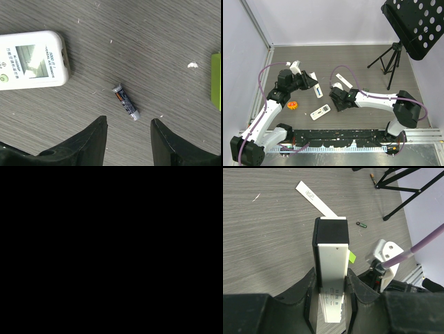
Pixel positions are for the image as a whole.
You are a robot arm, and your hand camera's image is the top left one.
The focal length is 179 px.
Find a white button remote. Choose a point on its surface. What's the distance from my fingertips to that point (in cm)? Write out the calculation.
Where the fingertips would meet: pixel (128, 120), depth: about 14.9 cm
White button remote: pixel (9, 62), depth: about 15.8 cm
Forward = object depth - fingertip depth = 15.8 - 14.9 = 0.9 cm
Right of the fingertips: about -10.6 cm
Down from the fingertips: about -5.0 cm
Total distance = sqrt(forward^2 + right^2 + down^2) = sqrt(0.9^2 + (-10.6)^2 + (-5.0)^2) = 11.8 cm
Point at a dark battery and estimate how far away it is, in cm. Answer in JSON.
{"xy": [126, 102], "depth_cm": 18.7}
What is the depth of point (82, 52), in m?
0.176
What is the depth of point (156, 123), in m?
0.123
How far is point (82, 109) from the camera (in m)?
0.200
